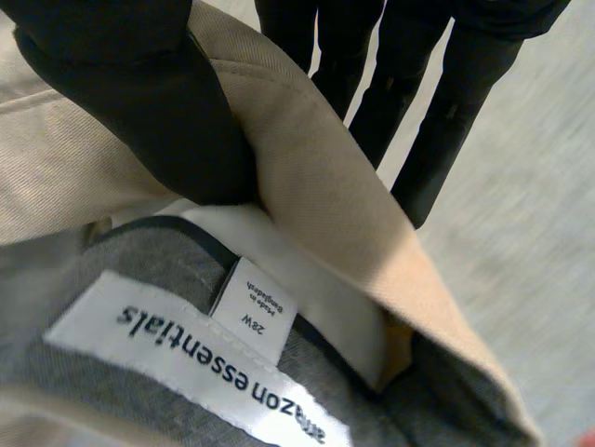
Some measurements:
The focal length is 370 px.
Input: Estimate how far from the lens the surface at [554, 345] is.
A) 2319 mm B) 532 mm C) 4844 mm D) 1110 mm
Output: B
Input: How far does the camera sit from the surface at [486, 145]?
A) 539 mm B) 384 mm
Output: A
Input: How much distance separates the camera from the surface at [550, 356]?
A) 312 mm B) 182 mm C) 917 mm D) 535 mm
Output: D
